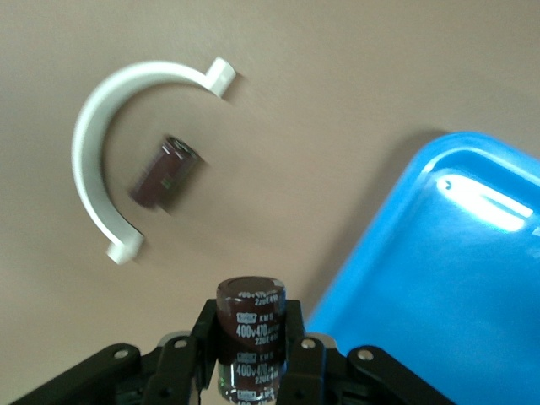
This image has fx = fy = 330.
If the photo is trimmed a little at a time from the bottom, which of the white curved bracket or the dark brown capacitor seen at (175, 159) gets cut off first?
the dark brown capacitor
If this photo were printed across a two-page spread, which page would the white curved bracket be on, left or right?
left
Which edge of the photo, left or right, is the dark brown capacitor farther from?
right
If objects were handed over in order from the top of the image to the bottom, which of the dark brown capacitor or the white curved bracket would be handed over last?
the dark brown capacitor
